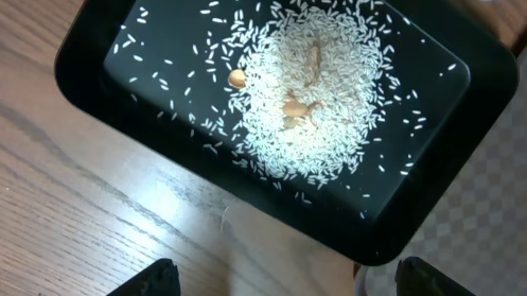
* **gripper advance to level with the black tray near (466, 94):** 20.2 cm
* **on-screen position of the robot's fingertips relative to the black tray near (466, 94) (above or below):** below
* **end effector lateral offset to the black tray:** right by 14.8 cm
